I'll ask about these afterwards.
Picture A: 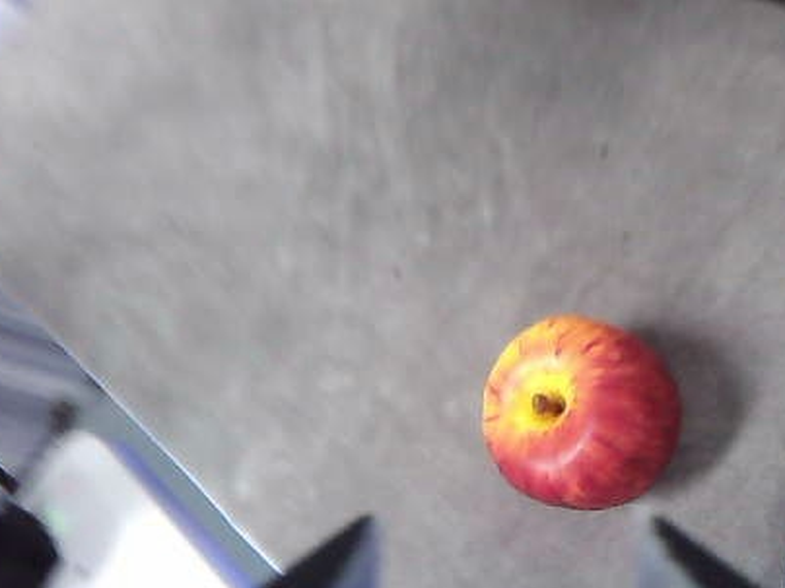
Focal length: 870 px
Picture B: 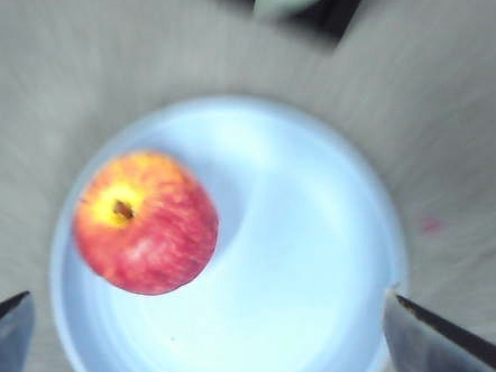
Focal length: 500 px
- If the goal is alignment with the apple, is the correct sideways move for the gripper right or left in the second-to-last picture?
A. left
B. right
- B
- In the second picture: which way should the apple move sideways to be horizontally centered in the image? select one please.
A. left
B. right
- B
